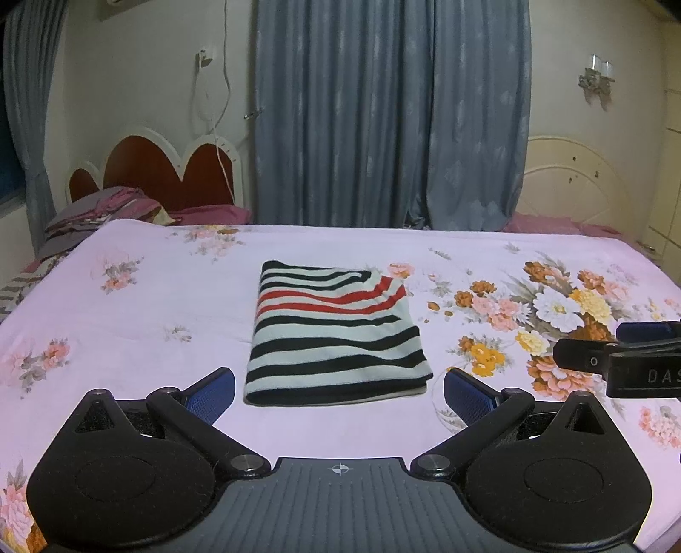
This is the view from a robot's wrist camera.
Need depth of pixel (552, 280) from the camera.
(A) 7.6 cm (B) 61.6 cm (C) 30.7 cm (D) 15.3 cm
(B) 61.6 cm
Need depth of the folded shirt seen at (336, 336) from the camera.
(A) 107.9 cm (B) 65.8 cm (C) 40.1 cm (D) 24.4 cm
(C) 40.1 cm
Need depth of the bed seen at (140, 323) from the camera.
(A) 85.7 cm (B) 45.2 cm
(B) 45.2 cm
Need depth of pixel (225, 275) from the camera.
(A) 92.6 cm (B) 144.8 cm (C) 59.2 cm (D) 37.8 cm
(C) 59.2 cm
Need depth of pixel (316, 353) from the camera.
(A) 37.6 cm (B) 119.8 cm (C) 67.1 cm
(A) 37.6 cm
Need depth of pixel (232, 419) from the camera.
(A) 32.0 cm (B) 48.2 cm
(A) 32.0 cm
